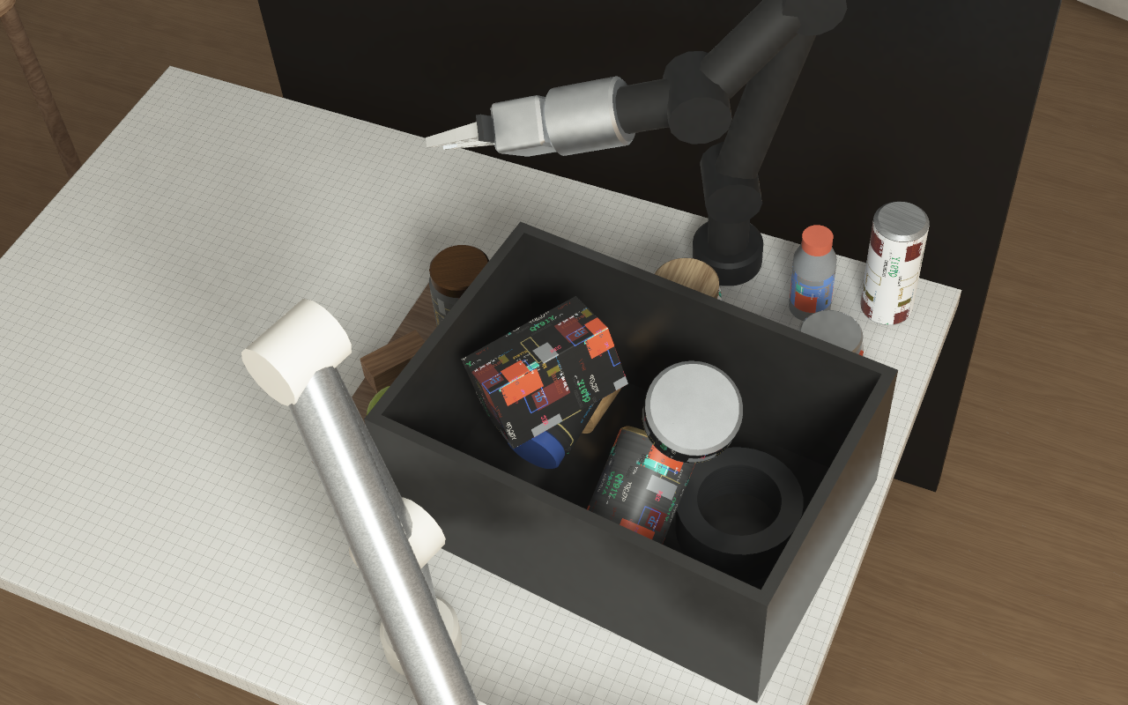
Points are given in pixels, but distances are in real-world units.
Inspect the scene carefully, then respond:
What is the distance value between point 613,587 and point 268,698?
0.333 meters

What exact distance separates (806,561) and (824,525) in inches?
1.37

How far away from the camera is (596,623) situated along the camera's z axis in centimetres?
136.3

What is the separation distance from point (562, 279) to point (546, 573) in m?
0.288

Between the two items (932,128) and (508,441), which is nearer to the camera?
(508,441)

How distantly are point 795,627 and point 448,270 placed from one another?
46.9 centimetres

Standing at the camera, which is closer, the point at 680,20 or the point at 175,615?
the point at 175,615

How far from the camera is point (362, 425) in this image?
3.735ft

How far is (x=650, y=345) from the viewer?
145.7 centimetres

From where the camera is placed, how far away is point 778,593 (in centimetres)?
119.8

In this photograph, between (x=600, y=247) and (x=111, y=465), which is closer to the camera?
(x=111, y=465)

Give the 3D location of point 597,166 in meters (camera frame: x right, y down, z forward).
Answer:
(0.043, -0.243, 1.994)

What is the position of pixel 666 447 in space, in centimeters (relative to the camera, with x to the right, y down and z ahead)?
(8.8, 8.1, 130.5)

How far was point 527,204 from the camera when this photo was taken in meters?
1.691

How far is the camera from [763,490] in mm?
1416

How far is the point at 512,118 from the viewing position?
4.590 feet

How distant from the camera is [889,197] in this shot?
1.815 metres

